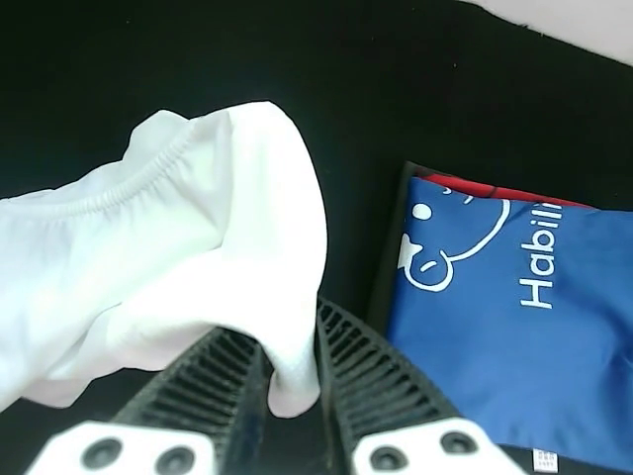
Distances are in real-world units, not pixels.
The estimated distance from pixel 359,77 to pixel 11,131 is 23.3 cm.
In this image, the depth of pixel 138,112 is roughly 29.9 cm.
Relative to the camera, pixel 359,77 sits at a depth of 32.2 cm.
